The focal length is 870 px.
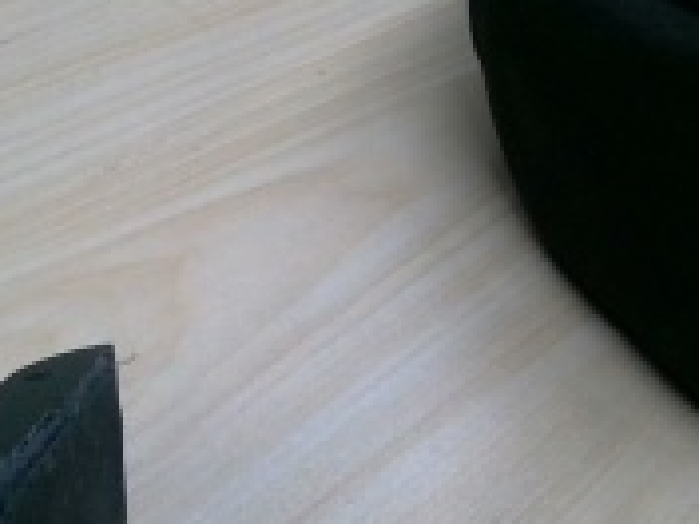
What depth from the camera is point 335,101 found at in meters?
0.230

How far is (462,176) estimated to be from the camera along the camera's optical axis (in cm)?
21.4

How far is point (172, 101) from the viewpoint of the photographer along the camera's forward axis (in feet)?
0.739

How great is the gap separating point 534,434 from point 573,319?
0.104ft

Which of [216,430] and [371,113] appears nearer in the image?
[216,430]

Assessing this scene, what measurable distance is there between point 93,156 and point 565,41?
0.363 feet

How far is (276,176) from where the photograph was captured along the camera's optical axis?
209mm

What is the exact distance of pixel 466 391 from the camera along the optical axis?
0.170 metres

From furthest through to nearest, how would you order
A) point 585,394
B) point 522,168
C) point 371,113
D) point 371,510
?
point 371,113 → point 522,168 → point 585,394 → point 371,510

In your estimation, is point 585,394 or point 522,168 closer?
point 585,394

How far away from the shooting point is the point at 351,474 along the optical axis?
0.156 metres

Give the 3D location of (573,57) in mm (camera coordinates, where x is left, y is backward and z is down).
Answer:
(-44, -173, -40)

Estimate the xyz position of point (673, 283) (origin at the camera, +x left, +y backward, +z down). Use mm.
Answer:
(-63, -168, 4)

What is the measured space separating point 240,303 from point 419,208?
0.165ft

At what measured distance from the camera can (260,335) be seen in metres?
0.176

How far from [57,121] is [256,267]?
0.069 m

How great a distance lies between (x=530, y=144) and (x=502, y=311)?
38 mm

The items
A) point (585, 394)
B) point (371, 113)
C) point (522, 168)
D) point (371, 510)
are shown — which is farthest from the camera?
point (371, 113)

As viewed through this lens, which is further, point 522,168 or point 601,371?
point 522,168

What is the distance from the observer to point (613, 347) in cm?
18.0

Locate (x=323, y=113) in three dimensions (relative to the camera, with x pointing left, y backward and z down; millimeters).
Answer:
(7, -226, -38)

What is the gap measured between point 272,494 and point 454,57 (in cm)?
14.3

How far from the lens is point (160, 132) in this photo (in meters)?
0.216
